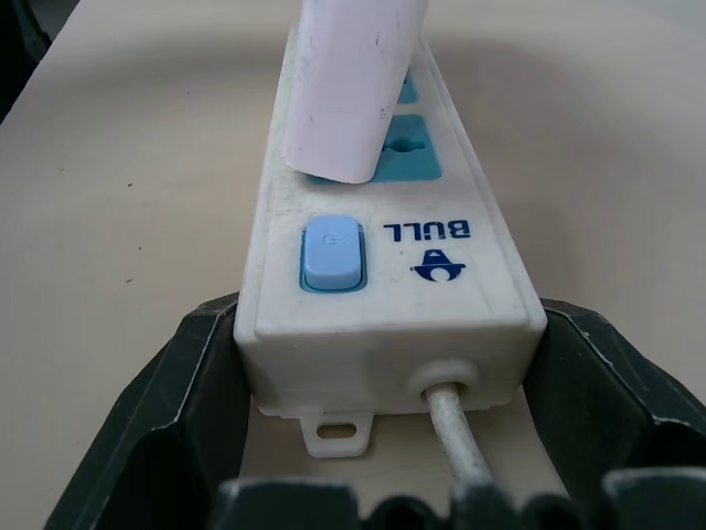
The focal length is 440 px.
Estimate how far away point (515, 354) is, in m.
0.076
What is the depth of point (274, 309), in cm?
7.4
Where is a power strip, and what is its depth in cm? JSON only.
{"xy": [388, 289], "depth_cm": 7.8}
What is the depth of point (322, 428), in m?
0.092
